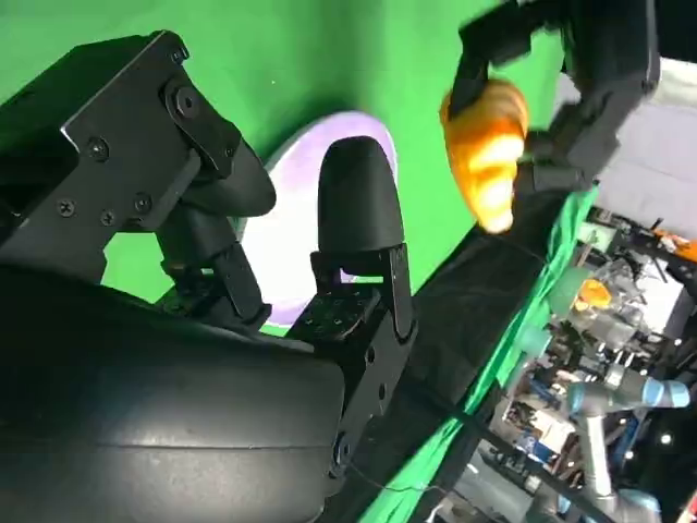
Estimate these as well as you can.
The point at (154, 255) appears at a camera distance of 27 cm.
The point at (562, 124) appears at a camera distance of 23 cm.
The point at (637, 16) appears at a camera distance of 19 cm.
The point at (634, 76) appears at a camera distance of 20 cm.
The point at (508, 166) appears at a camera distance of 23 cm.
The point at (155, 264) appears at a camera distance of 27 cm.
